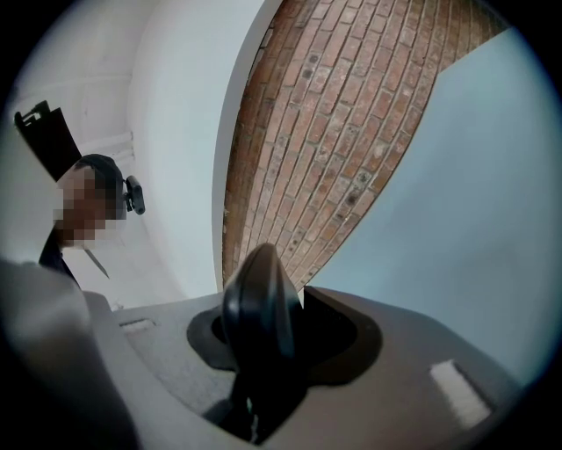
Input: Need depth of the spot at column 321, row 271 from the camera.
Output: 69.7 cm
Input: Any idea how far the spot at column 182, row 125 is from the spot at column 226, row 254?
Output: 93.5 cm
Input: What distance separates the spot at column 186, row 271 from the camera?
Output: 139.4 cm
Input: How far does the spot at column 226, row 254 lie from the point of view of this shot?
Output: 104.3 cm
